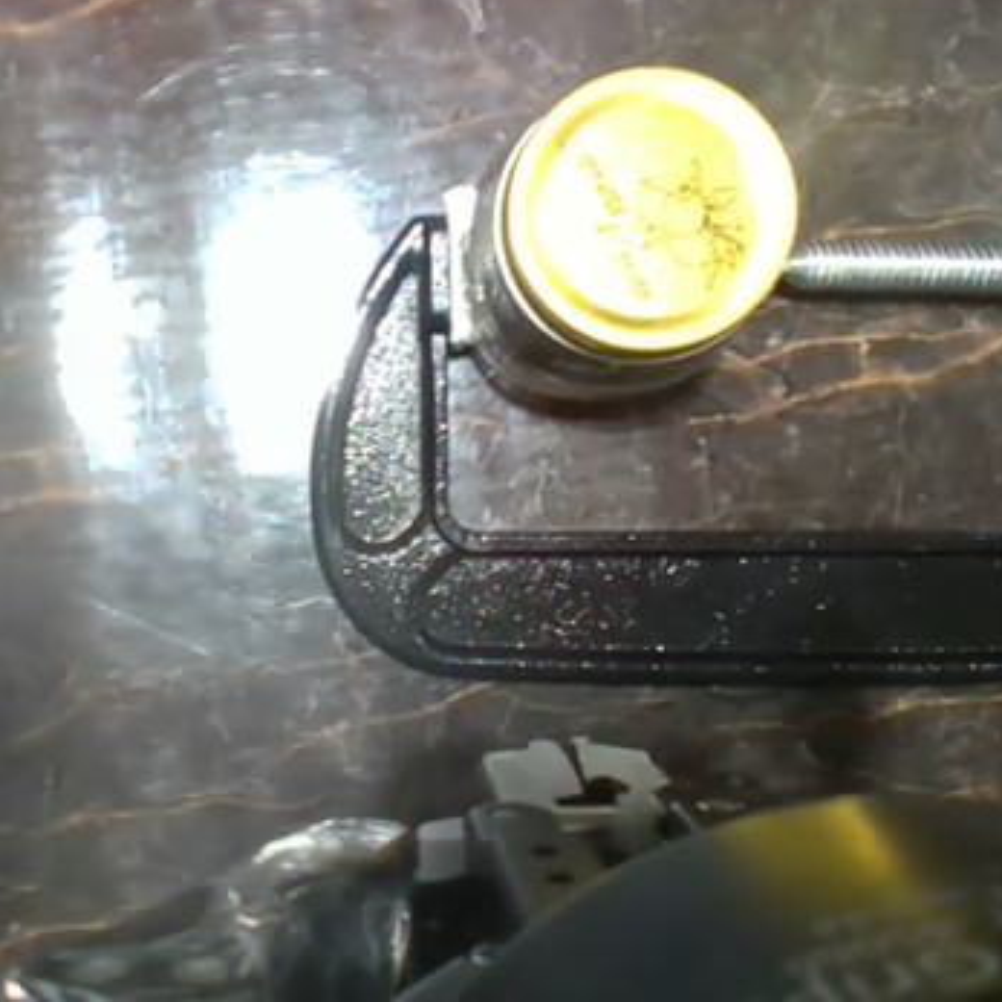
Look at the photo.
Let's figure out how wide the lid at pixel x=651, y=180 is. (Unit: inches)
2.8 in
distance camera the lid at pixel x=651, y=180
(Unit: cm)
31.9 cm
